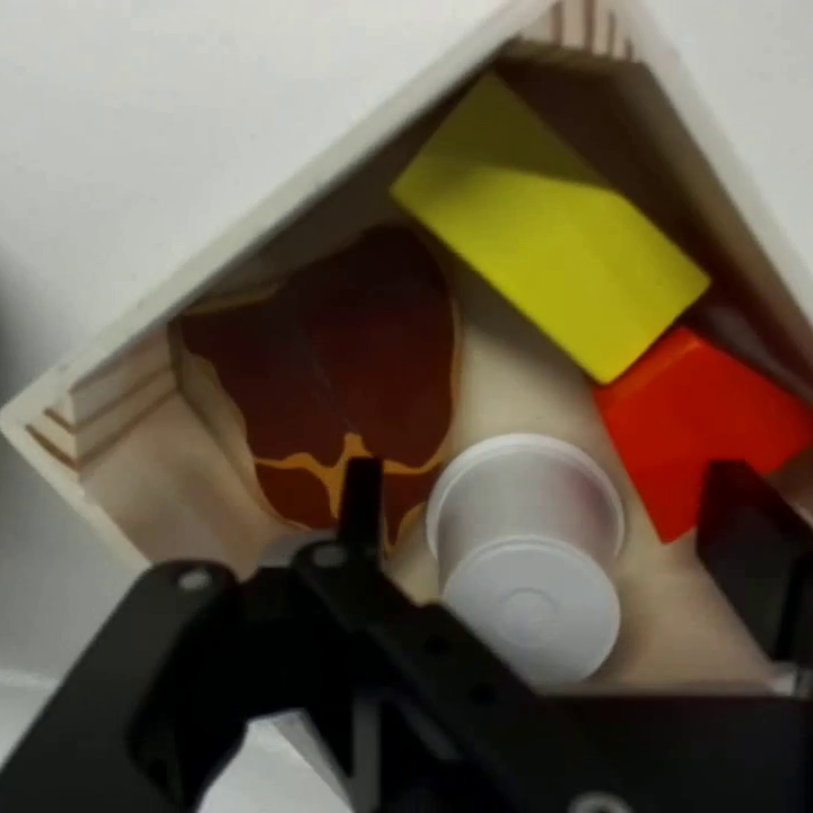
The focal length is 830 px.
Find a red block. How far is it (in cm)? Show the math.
Pixel: (699, 417)
Edges: (625, 468), (760, 374)
Size in the image = √((760 - 625)² + (468 - 374)²) = 165 px
Physical size ≈ 3.0 cm
Distance from the camera = focal length · physical size / size in the image = 830 · 3.0 / 165 = 15.1 cm
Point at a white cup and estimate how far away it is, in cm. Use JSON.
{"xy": [532, 603], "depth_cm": 15.6}
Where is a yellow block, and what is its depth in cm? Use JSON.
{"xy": [553, 225], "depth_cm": 14.3}
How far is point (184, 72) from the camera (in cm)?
18.8
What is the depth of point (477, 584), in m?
0.16
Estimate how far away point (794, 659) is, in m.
0.13
